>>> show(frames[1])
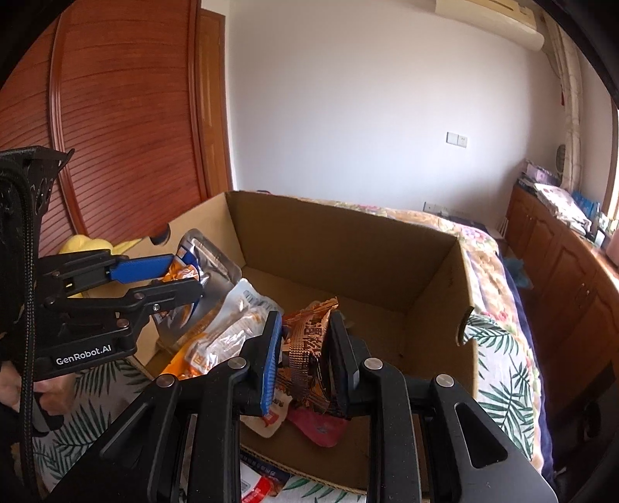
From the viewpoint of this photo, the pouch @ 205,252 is 6.7 inches away.
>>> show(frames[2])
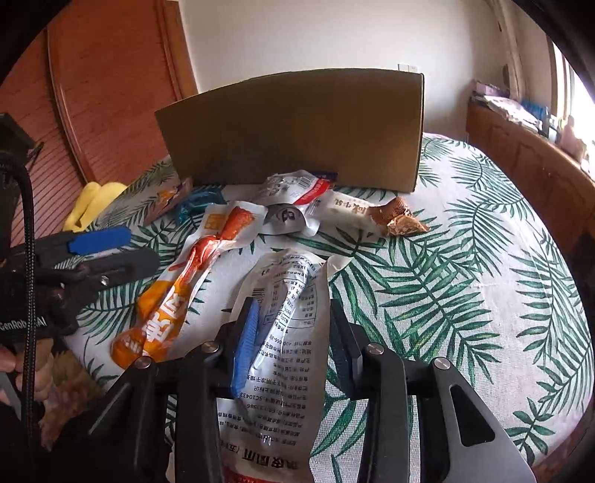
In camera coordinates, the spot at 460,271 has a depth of 5.1 inches.
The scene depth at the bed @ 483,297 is 4.4 inches.
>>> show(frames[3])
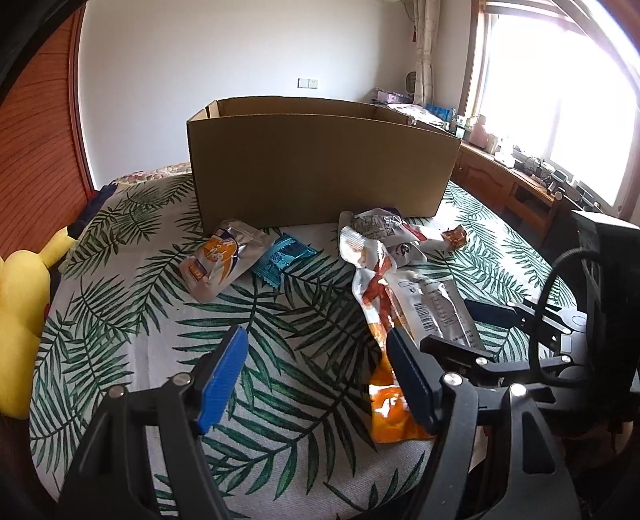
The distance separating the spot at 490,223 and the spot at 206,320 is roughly 16.8 inches.
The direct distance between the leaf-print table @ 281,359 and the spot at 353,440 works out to 2.7 inches.
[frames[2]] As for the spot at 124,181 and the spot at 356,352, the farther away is the spot at 124,181.
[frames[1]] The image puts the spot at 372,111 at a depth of 57.2 inches.
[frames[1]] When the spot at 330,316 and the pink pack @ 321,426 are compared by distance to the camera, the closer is the spot at 330,316.
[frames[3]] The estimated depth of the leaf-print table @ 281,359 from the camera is 5.9 inches.
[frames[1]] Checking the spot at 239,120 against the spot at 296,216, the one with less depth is the spot at 296,216.
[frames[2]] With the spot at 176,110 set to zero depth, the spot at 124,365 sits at -3.9 inches.
